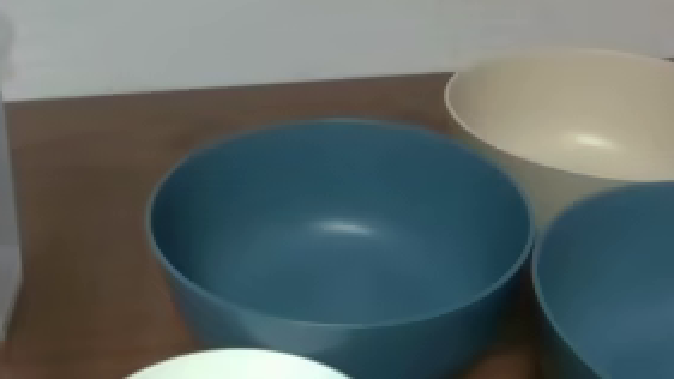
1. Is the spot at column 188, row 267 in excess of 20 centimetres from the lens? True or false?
True
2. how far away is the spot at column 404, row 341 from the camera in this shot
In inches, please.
Close to 11.3 inches.
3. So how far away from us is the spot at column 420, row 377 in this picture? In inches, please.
Close to 12.0 inches.
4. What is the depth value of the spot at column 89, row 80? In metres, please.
I'd say 0.575 metres.
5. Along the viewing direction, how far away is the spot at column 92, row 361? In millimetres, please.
Around 344 millimetres.
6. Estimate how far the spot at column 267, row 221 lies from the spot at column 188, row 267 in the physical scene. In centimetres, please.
Best guess: 5.9 centimetres.
